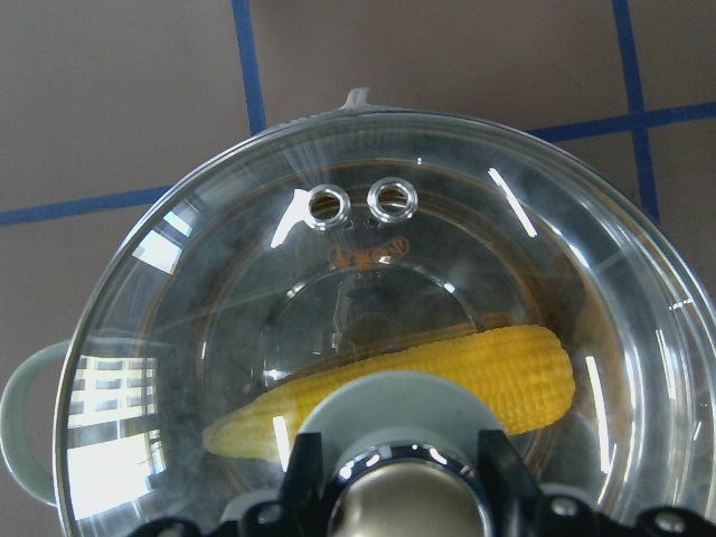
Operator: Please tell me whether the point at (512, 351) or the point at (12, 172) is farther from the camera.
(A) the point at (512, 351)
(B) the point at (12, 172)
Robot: B
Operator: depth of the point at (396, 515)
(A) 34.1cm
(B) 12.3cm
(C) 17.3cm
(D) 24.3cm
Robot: B
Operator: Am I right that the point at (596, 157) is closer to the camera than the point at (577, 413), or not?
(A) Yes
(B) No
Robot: B
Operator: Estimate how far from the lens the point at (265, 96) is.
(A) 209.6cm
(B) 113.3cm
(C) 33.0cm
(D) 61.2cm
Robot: C
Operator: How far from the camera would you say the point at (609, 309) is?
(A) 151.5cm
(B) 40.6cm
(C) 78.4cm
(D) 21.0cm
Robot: D
